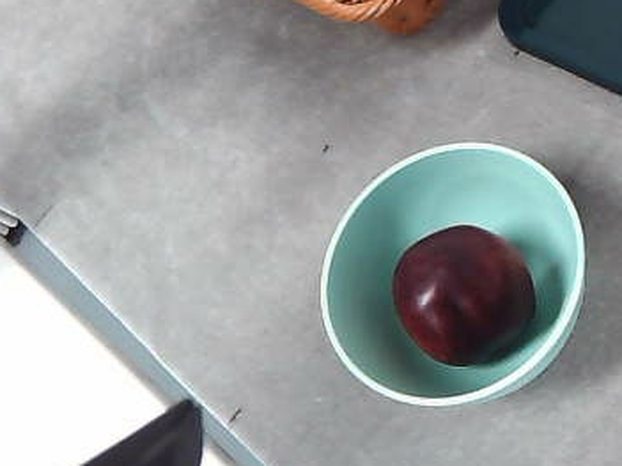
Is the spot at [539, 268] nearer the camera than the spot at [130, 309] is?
yes
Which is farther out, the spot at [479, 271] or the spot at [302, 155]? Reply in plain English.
Farther: the spot at [302, 155]
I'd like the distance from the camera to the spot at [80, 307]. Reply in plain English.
Estimated at 0.53 metres.
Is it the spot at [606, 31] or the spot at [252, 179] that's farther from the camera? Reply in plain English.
The spot at [252, 179] sits farther back.
